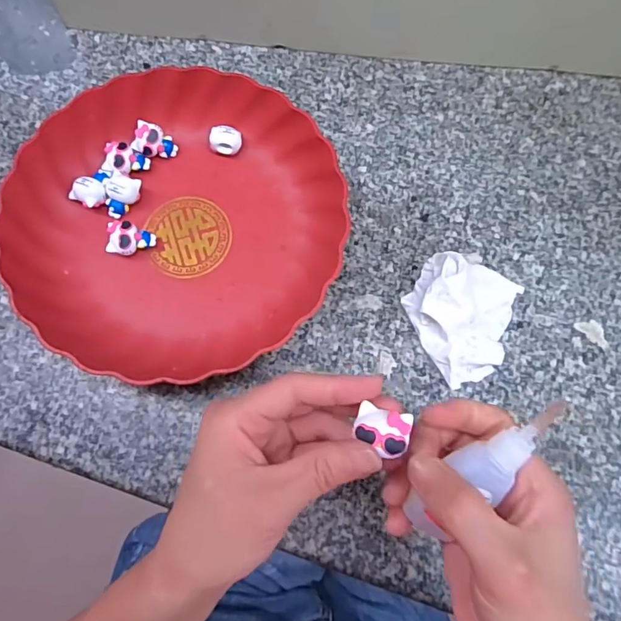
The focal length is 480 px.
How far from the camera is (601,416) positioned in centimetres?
36.1

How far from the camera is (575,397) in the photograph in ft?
1.19

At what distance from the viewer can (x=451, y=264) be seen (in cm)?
36.3

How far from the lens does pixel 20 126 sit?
40.4cm

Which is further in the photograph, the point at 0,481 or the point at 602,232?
the point at 0,481

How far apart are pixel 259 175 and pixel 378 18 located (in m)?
0.16

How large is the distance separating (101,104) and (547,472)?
0.39 metres

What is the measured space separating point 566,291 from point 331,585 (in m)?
0.34

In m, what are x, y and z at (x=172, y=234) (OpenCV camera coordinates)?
(-0.112, -0.062, 0.379)

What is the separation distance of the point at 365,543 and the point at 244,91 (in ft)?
1.14

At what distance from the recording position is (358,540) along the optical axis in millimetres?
328

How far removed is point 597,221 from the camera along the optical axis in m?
0.41

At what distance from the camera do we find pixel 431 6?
388 millimetres

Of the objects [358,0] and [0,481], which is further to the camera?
[0,481]

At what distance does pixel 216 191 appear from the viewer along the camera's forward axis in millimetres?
394

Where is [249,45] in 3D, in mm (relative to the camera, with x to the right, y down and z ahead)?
(-58, -251, 440)

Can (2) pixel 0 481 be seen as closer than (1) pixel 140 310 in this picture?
No

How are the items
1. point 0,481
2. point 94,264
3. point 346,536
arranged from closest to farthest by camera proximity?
point 346,536 < point 94,264 < point 0,481

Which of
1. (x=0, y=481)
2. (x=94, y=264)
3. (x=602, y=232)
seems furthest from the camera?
(x=0, y=481)

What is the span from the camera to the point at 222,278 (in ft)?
1.22

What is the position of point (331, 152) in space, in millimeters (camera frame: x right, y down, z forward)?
(16, -119, 355)

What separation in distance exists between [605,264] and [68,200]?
43.5 centimetres

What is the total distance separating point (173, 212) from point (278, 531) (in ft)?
0.87
